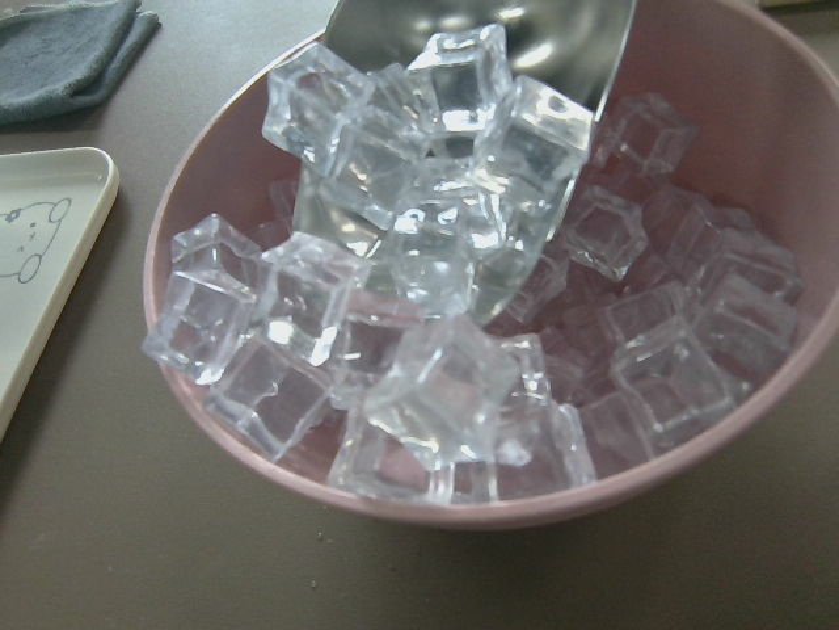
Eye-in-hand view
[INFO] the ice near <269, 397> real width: 1 inch
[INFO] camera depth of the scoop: 7 inches
